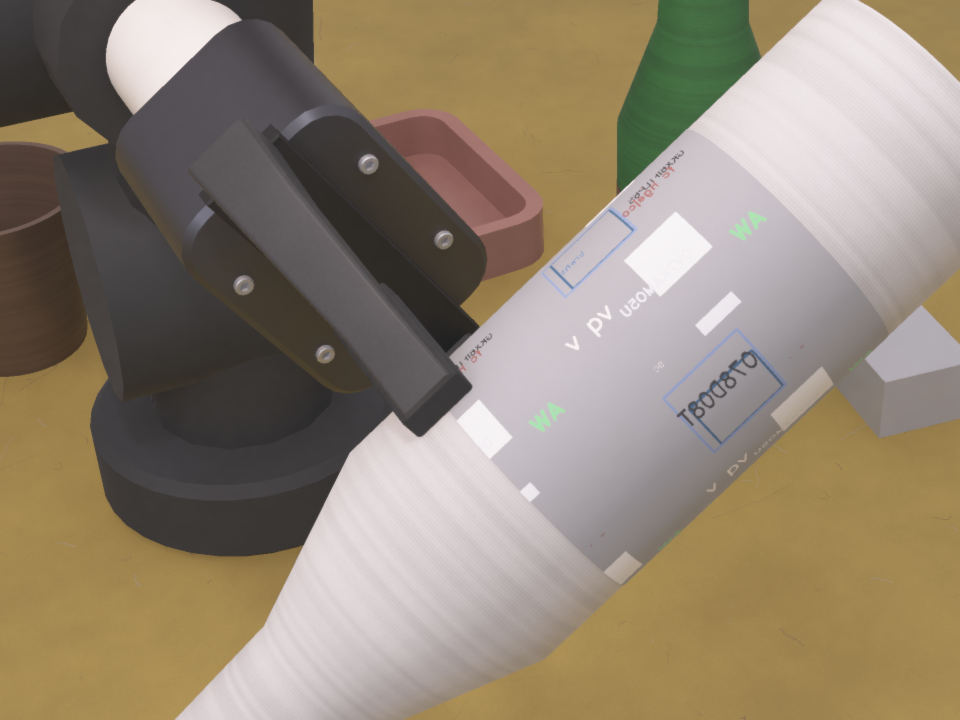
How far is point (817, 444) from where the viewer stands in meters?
0.698

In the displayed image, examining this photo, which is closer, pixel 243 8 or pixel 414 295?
pixel 414 295

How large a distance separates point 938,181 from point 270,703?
0.556ft

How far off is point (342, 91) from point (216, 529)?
389mm

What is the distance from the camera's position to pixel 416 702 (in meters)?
0.359

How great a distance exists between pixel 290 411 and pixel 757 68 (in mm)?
335

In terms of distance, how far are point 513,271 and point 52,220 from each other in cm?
21.3

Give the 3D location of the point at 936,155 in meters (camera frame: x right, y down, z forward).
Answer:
(0.088, -0.039, 0.335)

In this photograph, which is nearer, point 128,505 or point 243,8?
point 243,8

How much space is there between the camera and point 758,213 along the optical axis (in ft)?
1.105

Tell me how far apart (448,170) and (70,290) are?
21.9 centimetres

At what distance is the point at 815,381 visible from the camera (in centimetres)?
34.9

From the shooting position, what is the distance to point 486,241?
79.6cm

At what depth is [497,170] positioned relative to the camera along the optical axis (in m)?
0.841

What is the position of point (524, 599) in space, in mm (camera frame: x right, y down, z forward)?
(9, 47, 345)

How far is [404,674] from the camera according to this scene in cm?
35.2

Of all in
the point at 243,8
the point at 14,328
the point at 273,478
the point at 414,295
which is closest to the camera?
the point at 414,295

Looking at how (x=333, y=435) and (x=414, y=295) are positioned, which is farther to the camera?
(x=333, y=435)

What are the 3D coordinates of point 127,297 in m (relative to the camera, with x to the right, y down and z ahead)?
(-0.120, -0.021, 0.592)

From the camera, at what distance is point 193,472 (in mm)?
646

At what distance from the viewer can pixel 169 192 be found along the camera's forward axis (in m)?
0.424

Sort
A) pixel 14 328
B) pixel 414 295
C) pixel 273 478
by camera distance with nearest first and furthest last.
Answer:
1. pixel 414 295
2. pixel 273 478
3. pixel 14 328

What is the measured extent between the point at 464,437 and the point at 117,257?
0.912 ft
